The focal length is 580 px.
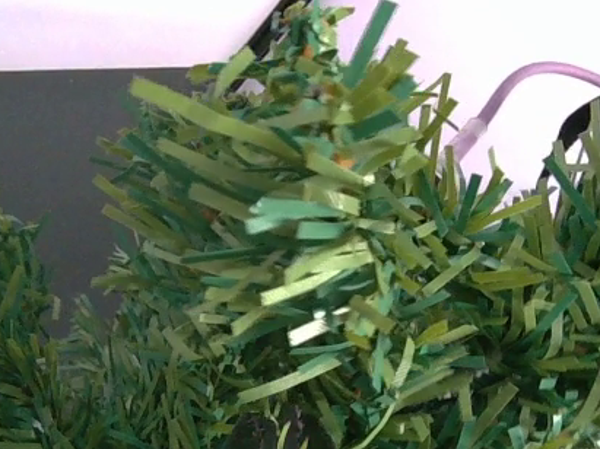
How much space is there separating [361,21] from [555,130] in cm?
31.6

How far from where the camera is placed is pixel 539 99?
793 mm

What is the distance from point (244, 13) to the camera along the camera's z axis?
0.834 m

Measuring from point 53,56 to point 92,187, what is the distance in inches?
6.57

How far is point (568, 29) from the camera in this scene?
0.757 meters

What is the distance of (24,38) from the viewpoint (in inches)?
21.62

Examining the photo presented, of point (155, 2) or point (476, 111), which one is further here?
point (476, 111)

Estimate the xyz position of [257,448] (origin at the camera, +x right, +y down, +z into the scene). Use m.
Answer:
(-0.006, 0.030, 0.077)

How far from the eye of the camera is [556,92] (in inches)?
30.80

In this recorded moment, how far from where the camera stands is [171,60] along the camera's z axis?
2.603 ft

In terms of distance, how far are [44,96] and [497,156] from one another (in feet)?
1.964

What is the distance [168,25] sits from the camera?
28.19 inches

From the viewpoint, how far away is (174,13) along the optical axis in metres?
0.703

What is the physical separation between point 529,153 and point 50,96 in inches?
24.43

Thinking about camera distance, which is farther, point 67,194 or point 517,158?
point 517,158

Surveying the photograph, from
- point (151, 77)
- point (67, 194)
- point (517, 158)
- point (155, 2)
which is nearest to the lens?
point (67, 194)

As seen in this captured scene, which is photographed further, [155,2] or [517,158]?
[517,158]

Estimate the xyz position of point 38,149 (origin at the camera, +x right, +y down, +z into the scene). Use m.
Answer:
(-0.242, -0.069, 0.525)

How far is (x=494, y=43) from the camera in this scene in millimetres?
798

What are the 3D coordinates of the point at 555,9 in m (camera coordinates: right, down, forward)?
(0.330, -0.278, 0.758)

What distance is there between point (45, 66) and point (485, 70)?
0.567 metres

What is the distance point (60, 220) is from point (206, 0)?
38.1cm

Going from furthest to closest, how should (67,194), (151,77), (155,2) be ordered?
(151,77) → (155,2) → (67,194)
